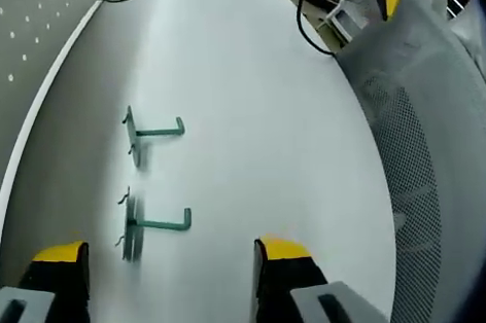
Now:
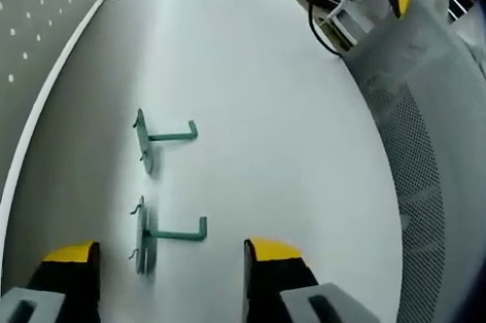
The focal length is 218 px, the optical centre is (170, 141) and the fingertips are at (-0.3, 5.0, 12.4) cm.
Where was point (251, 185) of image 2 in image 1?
[237, 179]
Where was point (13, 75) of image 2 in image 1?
[13, 75]
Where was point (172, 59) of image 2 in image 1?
[164, 59]
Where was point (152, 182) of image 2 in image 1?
[140, 174]
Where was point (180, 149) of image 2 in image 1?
[168, 144]
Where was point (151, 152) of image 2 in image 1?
[139, 146]
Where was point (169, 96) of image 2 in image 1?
[160, 94]
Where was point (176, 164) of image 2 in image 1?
[164, 157]
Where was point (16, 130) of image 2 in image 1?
[16, 126]
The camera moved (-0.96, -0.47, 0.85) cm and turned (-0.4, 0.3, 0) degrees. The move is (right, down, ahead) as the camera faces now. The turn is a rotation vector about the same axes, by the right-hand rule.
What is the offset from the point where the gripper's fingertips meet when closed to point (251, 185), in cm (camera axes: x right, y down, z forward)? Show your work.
In image 1: (237, 179)
Lens distortion: too large to triangulate
Depth by eye ≈ 14.0 cm
Right of the camera ≈ 5.6 cm
Down from the camera ≈ 3.0 cm
From the fingertips = (right, down, depth) - fingertips = (5.6, 3.0, 14.0) - (-0.3, 5.0, 12.4) = (5.9, -2.0, 1.6) cm
Is that point where the fingertips would close? no
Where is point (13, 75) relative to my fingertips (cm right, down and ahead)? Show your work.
In image 1: (13, 75)
Lens distortion: too large to triangulate
Depth by eye ≈ 13.1 cm
Right of the camera ≈ -12.1 cm
Down from the camera ≈ -5.1 cm
From the fingertips = (right, down, depth) - fingertips = (-12.1, -5.1, 13.1) - (-0.3, 5.0, 12.4) = (-11.8, -10.1, 0.7) cm
Is that point where the fingertips would close? no
